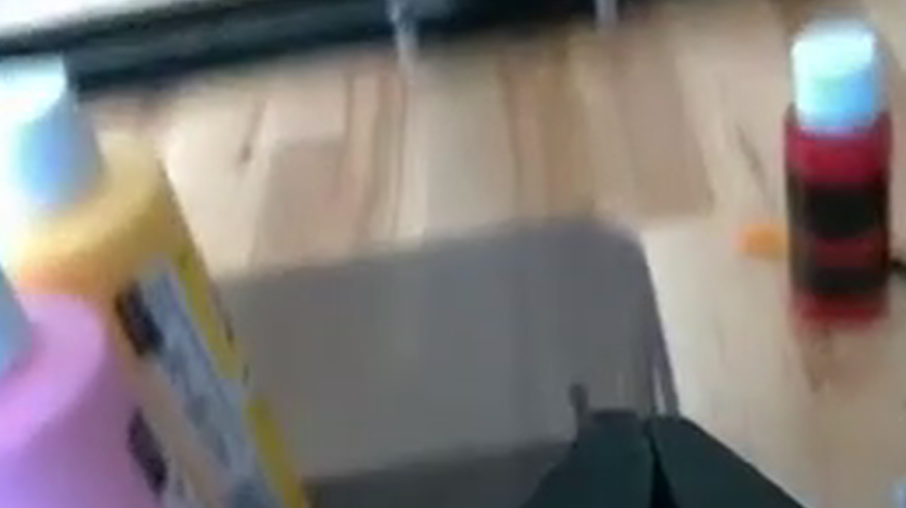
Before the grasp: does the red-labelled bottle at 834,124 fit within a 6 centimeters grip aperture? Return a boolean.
true
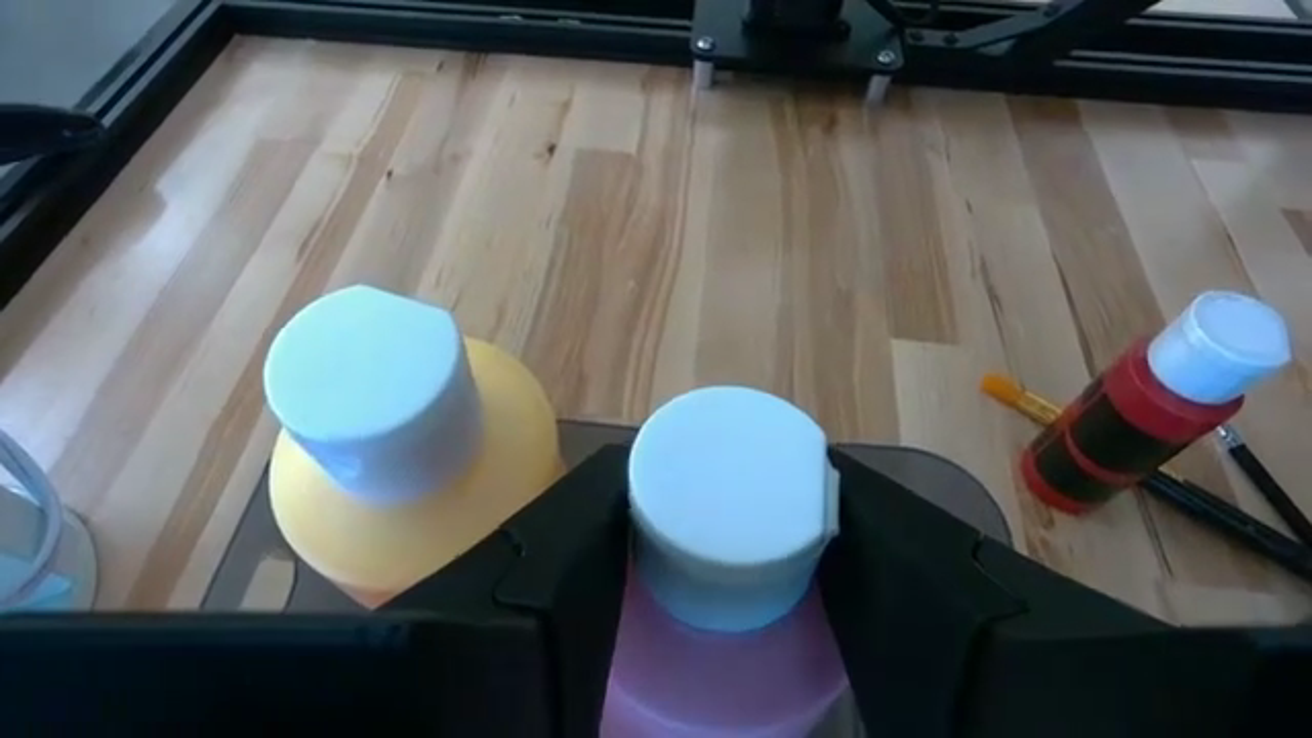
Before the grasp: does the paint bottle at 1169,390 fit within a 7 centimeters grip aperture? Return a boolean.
true
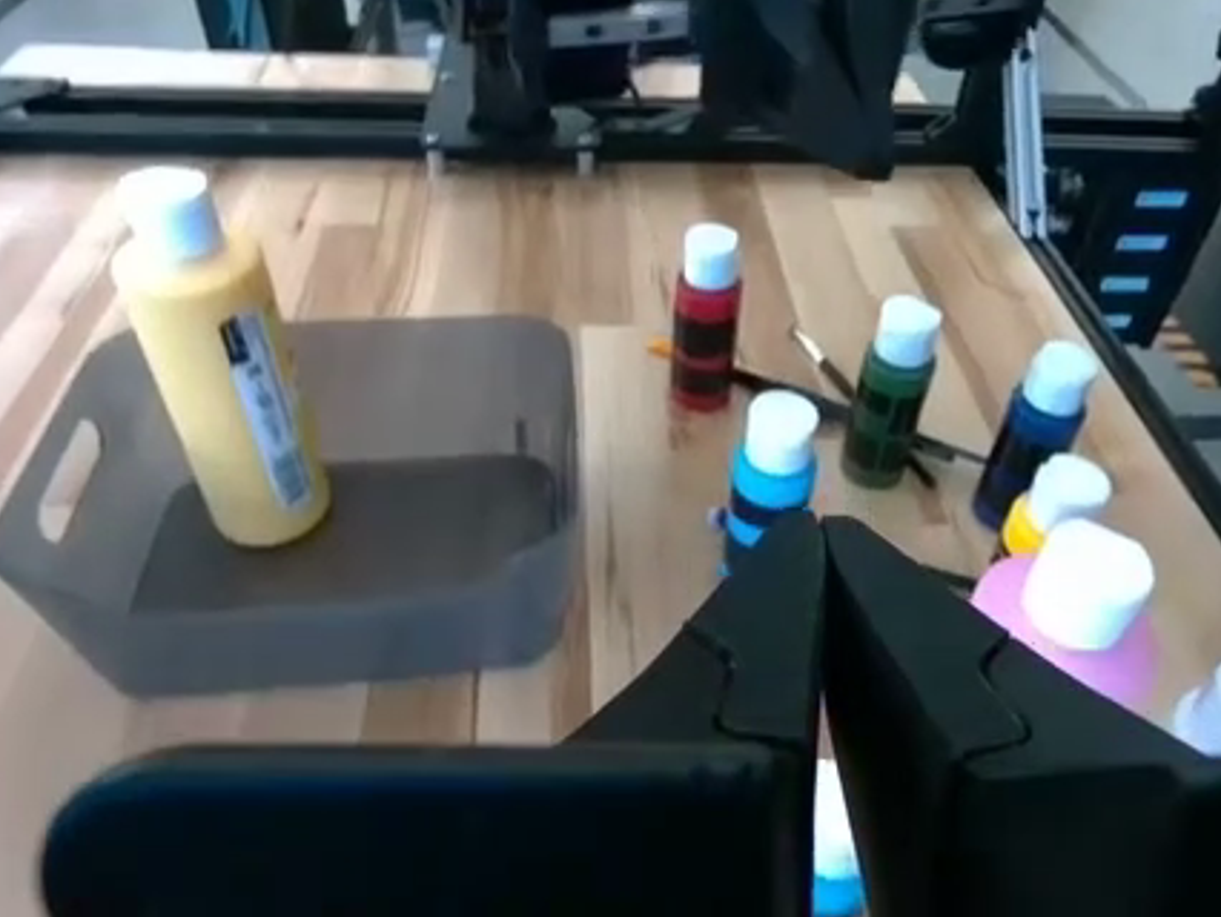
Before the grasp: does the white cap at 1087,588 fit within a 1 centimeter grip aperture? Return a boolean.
false
